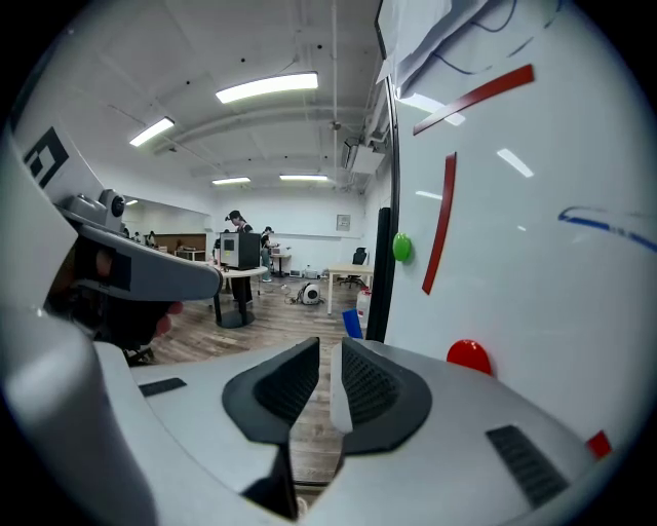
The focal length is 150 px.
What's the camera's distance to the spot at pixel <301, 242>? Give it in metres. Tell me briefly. The distance between the lens and the spot at pixel <301, 242> is 4.771 metres.
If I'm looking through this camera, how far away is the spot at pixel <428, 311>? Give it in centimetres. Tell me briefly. From the viewpoint of this photo, the spot at pixel <428, 311> is 10.7 centimetres away.
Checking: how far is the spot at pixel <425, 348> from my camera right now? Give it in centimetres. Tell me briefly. The spot at pixel <425, 348> has a depth from the camera of 10.2 centimetres.
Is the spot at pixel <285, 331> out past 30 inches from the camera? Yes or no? Yes.
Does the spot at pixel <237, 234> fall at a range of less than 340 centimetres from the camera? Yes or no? Yes.
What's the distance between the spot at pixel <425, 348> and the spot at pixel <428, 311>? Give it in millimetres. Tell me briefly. The spot at pixel <425, 348> and the spot at pixel <428, 311> are 30 millimetres apart.
